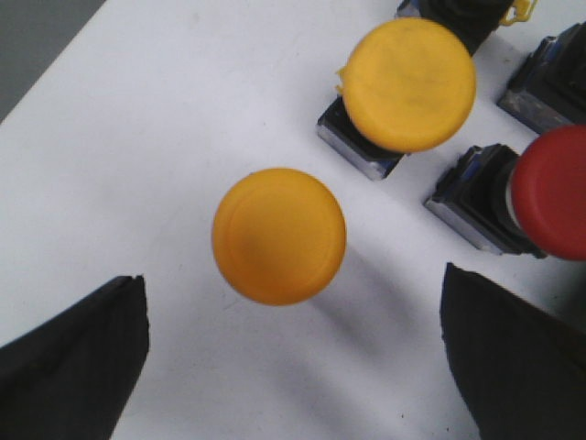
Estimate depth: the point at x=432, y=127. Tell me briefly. Measured from the camera, the point at x=432, y=127 is 128mm away.
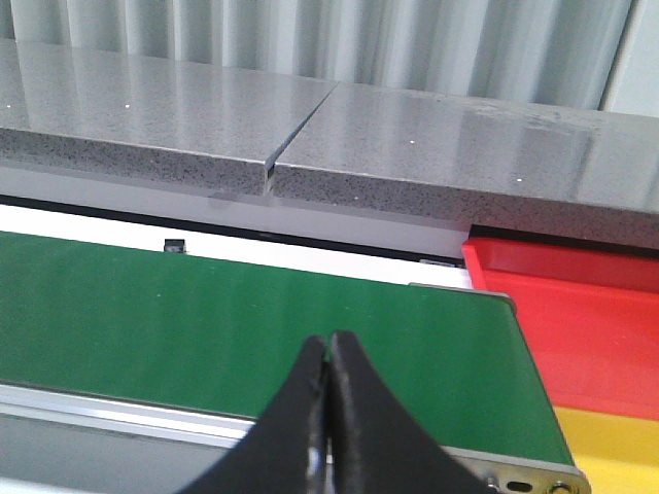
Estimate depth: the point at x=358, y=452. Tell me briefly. Measured from the camera, the point at x=358, y=452 is 69mm away.
